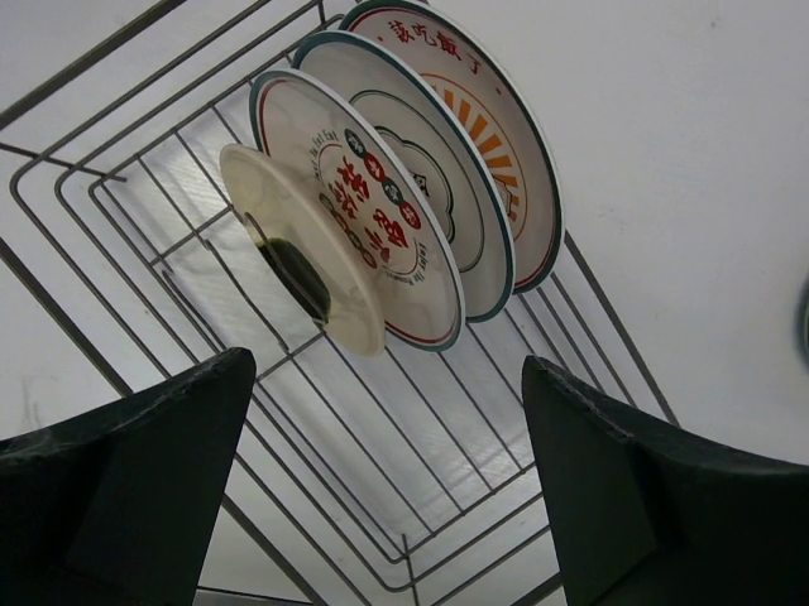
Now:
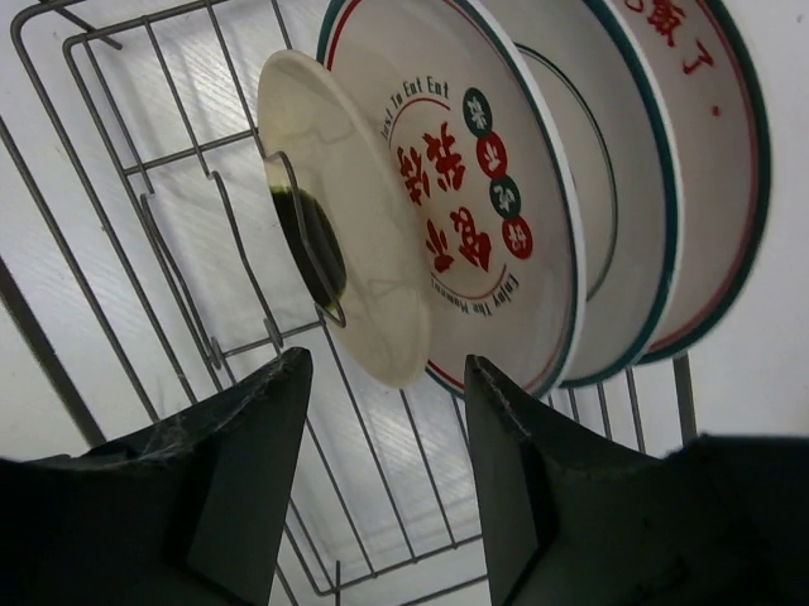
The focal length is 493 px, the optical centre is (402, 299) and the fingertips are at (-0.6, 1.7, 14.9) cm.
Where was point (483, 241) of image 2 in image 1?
[396, 227]
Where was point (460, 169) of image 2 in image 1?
[364, 183]
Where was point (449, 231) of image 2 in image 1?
[378, 229]
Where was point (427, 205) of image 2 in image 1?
[359, 216]
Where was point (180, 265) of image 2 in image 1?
[209, 322]
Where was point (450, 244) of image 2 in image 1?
[382, 238]
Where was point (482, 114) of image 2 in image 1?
[358, 143]
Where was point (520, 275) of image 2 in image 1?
[424, 241]
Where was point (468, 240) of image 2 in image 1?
[389, 230]
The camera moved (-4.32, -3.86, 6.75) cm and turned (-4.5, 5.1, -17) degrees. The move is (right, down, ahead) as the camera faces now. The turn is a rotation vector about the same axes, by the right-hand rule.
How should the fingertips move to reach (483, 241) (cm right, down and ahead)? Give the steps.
In image 1: (396, 227)
Lens distortion: small
Without the rotation = (396, 227) rotated by (4.5, -5.1, 17) degrees = (380, 182)
Parallax in x = 380 − 483 = -103 px
Pixels from centre = 380 − 402 = -22 px
Depth = (focal length × move right − pixels from centre × move ahead) / parallax = (493 × (-4.32) − (-22) × 6.75) / (-103) = (-2129.76 − (-148.5)) / (-103) = -1981.26 / (-103) = 19.2 cm
Right of the camera = (x − centre x) × depth / focal length = (483 − 402) × 19.2 / 493 = 3.2 cm
Down from the camera = (y − centre y) × depth / focal length = (241 − 299) × 19.2 / 493 = -2.3 cm
From the fingertips = (right, down, depth) − fingertips = (3.2, -2.3, 19.2) − (-0.6, 1.7, 14.9) = (3.8, -4.0, 4.3) cm
Would closing now pinch that exact spot? no
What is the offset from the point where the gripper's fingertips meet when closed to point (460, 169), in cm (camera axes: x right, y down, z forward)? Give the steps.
In image 1: (364, 183)
Lens distortion: small
Without the rotation = (364, 183) rotated by (4.5, -5.1, 17) degrees = (361, 128)
Parallax in x = 361 − 460 = -99 px
Pixels from centre = 361 − 402 = -41 px
Depth = (focal length × move right − pixels from centre × move ahead) / parallax = (493 × (-4.32) − (-41) × 6.75) / (-99) = (-2129.76 − (-276.75)) / (-99) = -1853.01 / (-99) = 18.7 cm
Right of the camera = (x − centre x) × depth / focal length = (460 − 402) × 18.7 / 493 = 2.2 cm
Down from the camera = (y − centre y) × depth / focal length = (169 − 299) × 18.7 / 493 = -4.9 cm
From the fingertips = (right, down, depth) − fingertips = (2.2, -4.9, 18.7) − (-0.6, 1.7, 14.9) = (2.8, -6.6, 3.8) cm
Would closing now pinch that exact spot? no
